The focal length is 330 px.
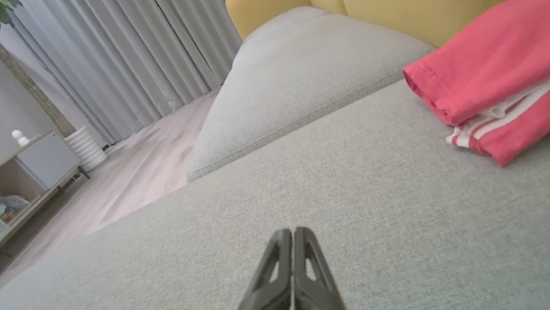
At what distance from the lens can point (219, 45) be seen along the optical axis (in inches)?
149.77

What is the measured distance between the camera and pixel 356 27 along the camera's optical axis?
0.946 m

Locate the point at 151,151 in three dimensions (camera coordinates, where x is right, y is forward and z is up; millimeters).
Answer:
(-988, 2769, 18)

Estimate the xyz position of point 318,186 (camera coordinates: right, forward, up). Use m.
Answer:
(0.037, 0.279, -0.027)

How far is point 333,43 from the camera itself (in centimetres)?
87.5

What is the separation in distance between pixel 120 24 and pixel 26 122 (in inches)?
52.70

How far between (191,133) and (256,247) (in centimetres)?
245.9

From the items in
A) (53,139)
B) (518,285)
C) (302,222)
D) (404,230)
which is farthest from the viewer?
(53,139)

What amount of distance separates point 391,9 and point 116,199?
1.869 m

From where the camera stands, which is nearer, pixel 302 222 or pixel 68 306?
pixel 302 222

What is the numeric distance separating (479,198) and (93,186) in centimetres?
296.9

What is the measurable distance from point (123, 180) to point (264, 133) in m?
2.078

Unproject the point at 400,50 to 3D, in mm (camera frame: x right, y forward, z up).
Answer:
(232, 645, 189)

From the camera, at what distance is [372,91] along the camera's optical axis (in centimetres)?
60.1

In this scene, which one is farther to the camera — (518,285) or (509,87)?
(509,87)

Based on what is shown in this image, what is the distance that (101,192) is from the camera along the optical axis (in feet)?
8.060

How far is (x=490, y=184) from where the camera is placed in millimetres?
197

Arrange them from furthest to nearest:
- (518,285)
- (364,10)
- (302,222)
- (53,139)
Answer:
(53,139), (364,10), (302,222), (518,285)

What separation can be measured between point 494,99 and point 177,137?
2675mm

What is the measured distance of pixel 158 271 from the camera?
291mm

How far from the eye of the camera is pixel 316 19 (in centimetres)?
146.5

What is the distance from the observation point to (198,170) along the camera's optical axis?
2.170ft

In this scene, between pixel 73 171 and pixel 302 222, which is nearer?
pixel 302 222
